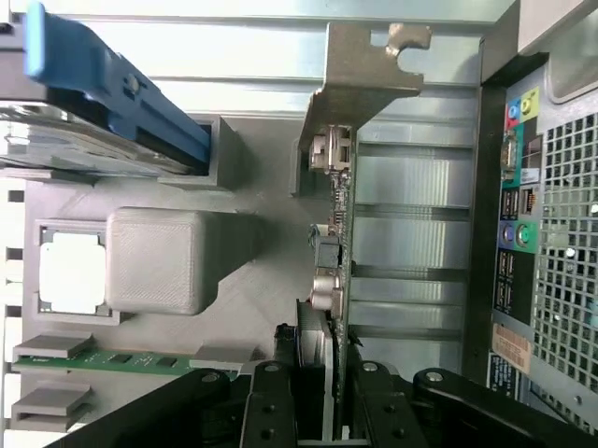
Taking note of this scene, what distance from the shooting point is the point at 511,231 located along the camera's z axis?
20.2 centimetres

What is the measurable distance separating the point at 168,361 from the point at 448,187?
20.8 cm

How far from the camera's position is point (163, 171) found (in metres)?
0.189

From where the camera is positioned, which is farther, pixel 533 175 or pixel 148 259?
pixel 533 175

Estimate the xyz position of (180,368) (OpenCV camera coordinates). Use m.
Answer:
(-0.071, 0.085, 0.221)

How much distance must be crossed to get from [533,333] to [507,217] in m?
0.065

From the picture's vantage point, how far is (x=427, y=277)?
9.29 inches

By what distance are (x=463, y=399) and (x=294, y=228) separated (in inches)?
6.05

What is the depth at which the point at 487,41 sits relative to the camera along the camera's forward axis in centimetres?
21.2

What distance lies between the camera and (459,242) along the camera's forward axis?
0.765 feet

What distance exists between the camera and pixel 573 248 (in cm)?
15.3

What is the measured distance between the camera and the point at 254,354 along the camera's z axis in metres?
0.233

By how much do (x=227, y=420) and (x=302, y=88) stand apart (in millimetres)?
201

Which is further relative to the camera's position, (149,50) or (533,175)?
(149,50)

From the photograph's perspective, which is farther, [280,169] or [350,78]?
[280,169]

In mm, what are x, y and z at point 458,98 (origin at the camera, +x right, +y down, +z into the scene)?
(102, -83, 232)

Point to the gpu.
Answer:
(338,216)

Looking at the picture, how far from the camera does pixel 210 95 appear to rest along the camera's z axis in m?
0.239
